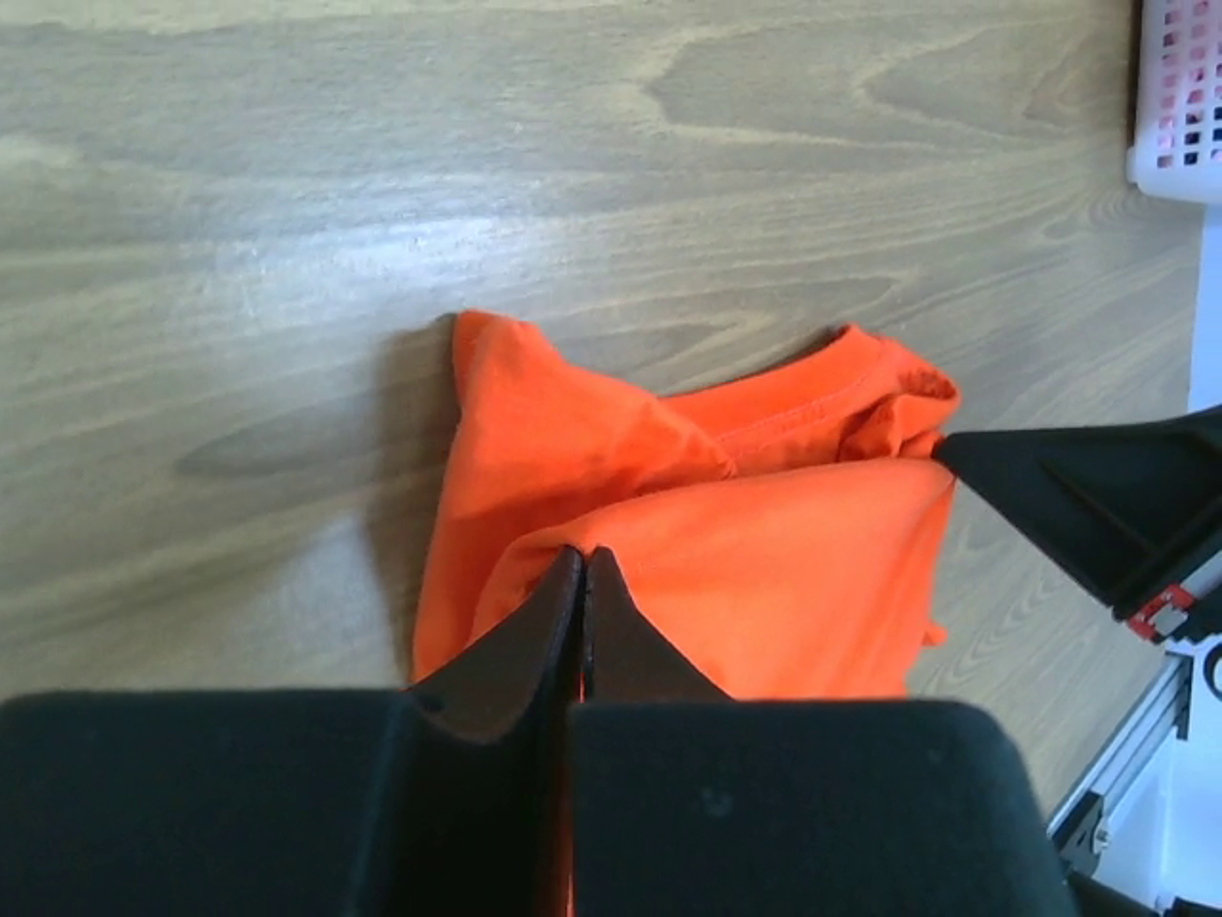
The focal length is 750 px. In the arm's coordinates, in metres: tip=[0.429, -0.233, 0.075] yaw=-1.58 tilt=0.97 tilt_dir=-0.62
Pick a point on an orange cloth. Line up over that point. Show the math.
Orange cloth: pixel (770, 507)
Going straight down, the gripper lands at: (491, 532)
Error right in the image ≈ 0.082 m
Error up in the image ≈ -0.002 m
Image right, in the arm's axes = (cos(yaw), sin(yaw)) = (cos(-1.58), sin(-1.58)) = (-0.009, -1.000)
Image up, in the arm's axes = (-sin(yaw), cos(yaw)) = (1.000, -0.009)
Move = error right · image right + error up · image up = 0.082 · (-0.009, -1.000) + (-0.002) · (1.000, -0.009) = (-0.003, -0.082) m
New position = tip + move = (0.429, -0.233) + (-0.003, -0.082) = (0.426, -0.315) m
Length of the move = √((-0.003)² + (-0.082)²) = 0.082 m
Lined up before moving (within 0.02 m)? 0.082 ≥ 0.02, so no
